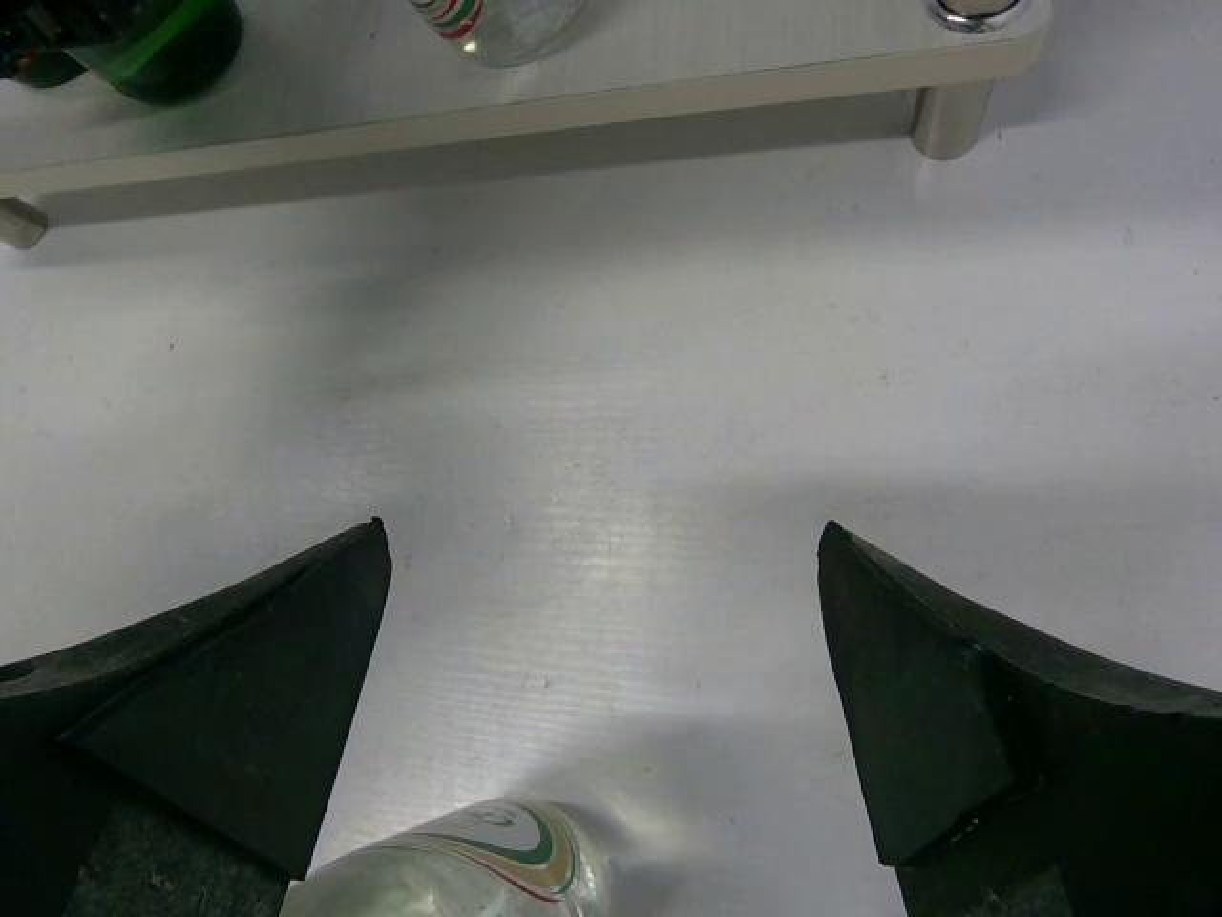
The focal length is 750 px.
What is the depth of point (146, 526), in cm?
32.9
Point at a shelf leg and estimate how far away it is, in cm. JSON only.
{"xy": [948, 123], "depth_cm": 26.9}
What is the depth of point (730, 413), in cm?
27.8
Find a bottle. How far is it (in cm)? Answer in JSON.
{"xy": [506, 858], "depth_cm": 19.1}
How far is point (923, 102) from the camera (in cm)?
27.1
